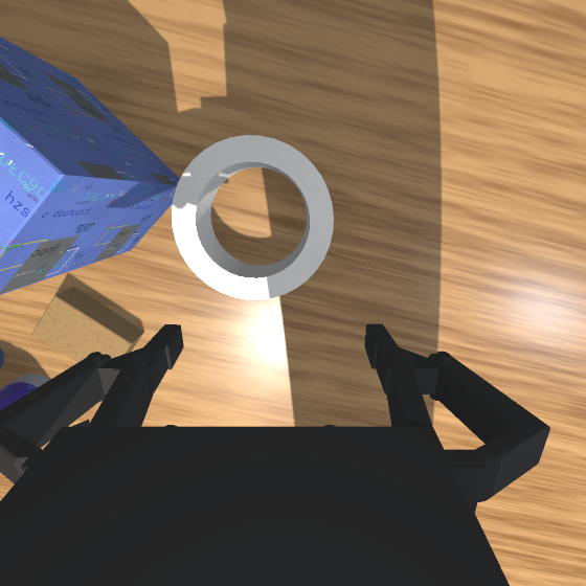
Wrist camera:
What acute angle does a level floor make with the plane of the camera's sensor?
15 deg.
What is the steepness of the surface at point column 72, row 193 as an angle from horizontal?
90 deg.
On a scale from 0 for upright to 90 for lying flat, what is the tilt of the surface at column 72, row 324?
90 deg.
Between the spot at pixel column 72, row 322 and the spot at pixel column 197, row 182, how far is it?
15.1 centimetres.
